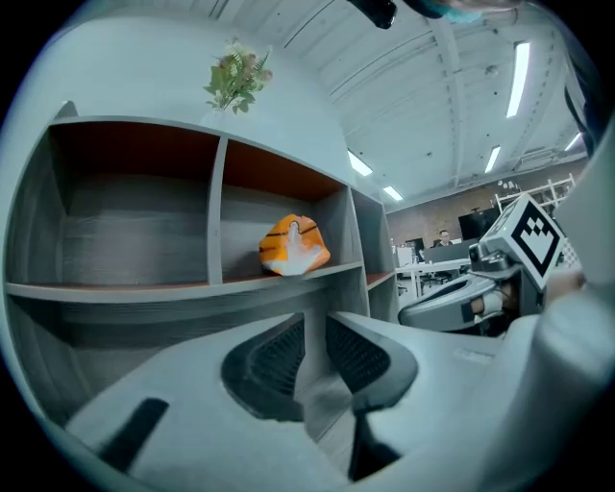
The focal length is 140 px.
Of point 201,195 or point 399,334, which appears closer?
point 399,334

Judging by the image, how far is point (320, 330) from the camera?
1.245 ft

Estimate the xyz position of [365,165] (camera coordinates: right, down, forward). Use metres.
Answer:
(0.891, -1.254, 2.033)

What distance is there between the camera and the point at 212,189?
0.497 ft

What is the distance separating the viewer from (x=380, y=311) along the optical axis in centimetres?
53.2

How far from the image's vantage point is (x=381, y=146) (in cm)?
210.8

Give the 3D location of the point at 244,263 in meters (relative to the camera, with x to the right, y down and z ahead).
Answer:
(-0.134, 0.039, 0.286)

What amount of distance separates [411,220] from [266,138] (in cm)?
502.9

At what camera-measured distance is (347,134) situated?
1862mm

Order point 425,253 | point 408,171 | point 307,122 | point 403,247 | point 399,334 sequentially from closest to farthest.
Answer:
point 399,334
point 307,122
point 425,253
point 403,247
point 408,171

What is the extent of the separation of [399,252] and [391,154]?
1859mm

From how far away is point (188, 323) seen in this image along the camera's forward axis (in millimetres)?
186

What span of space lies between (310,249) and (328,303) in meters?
0.257

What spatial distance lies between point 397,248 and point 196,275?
2.715 metres

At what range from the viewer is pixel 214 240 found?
0.147 metres

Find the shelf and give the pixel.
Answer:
[115, 291]

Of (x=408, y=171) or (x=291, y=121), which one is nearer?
(x=291, y=121)

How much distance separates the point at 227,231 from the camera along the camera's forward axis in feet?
0.894
